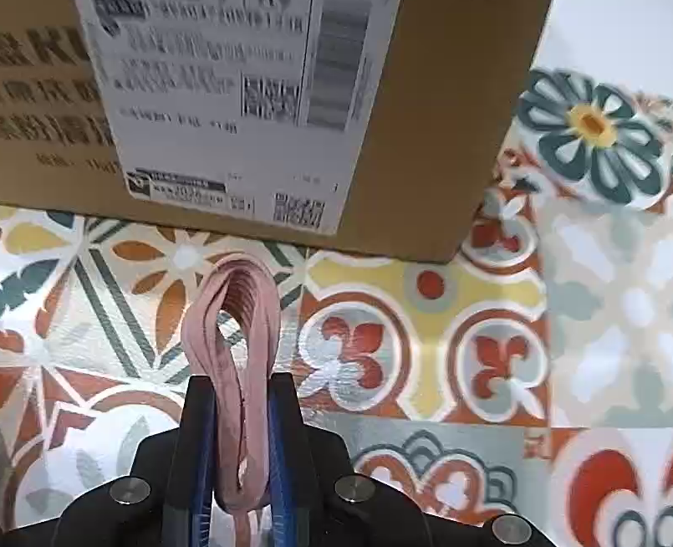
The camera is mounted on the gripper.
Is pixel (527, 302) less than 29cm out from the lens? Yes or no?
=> Yes.
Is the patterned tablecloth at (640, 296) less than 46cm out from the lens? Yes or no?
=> Yes.
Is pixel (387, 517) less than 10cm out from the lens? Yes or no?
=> Yes.
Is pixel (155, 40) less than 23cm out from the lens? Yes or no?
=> Yes.
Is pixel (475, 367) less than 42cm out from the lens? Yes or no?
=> Yes.
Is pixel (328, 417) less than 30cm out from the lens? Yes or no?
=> Yes.
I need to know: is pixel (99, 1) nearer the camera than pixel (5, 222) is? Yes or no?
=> Yes.
